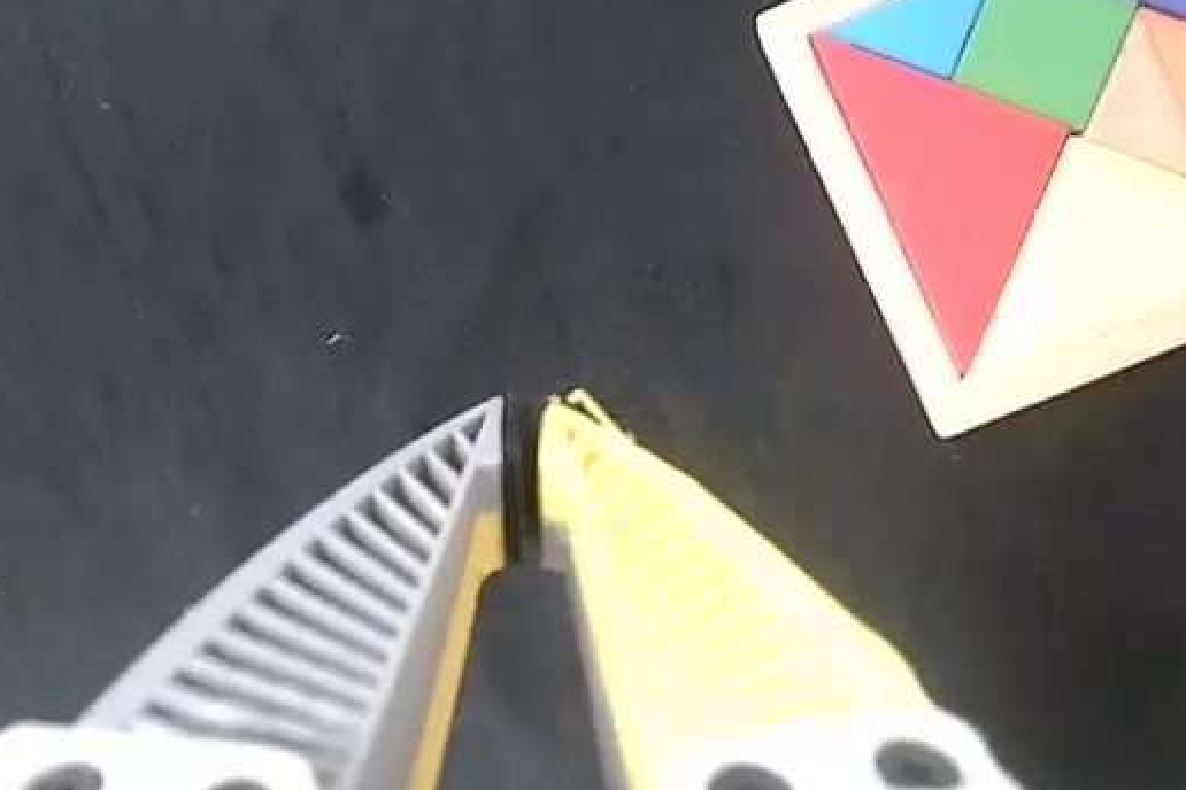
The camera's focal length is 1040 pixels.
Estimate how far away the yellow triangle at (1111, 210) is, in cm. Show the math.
Real span ≈ 4.7 cm
Edges: (1086, 141), (1150, 315)
Span in pixels = √((1150 − 1086)² + (315 − 141)²) = 185 px
Distance = focal length × real span / span in pixels = 1040 × 4.7 / 185 = 26.4 cm
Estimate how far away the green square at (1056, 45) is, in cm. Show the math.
Real span ≈ 3.5 cm
Edges: (981, 14), (1110, 67)
Span in pixels = √((1110 − 981)² + (67 − 14)²) = 139 px
Distance = focal length × real span / span in pixels = 1040 × 3.5 / 139 = 26.2 cm
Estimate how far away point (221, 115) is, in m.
0.29
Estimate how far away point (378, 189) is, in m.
0.29
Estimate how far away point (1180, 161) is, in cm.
26.3
